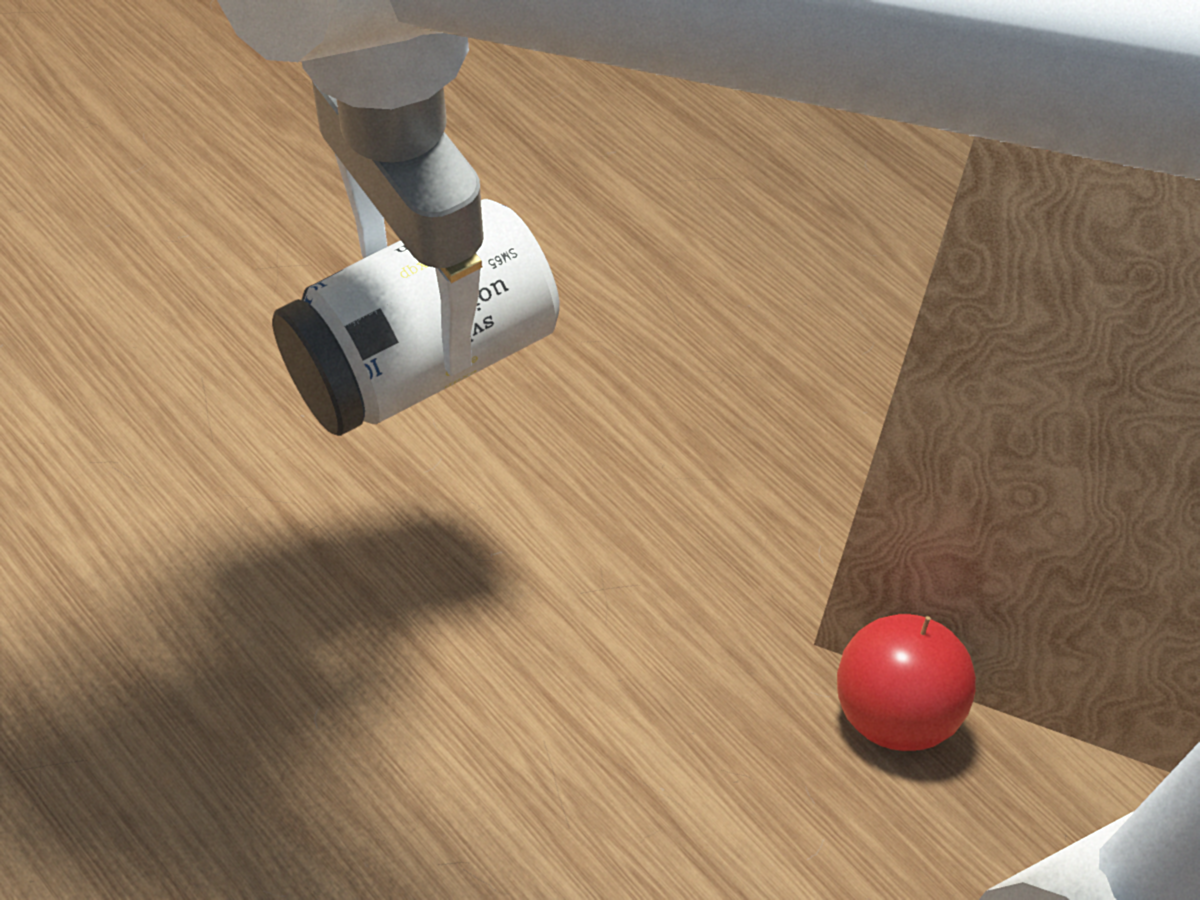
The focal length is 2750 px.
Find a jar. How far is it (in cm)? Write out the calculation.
Position in the image: (394, 325)
Edge pixels: (292, 380), (543, 254)
Span in the image = sqrt((543 - 292)^2 + (380 - 254)^2) = 281 px
Real span: about 13.6 cm
Depth = focal length * real span / span in the image = 2750 * 13.6 / 281 = 133.1 cm
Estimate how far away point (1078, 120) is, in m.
0.895
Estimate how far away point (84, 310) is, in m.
1.572
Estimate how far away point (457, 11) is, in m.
1.050
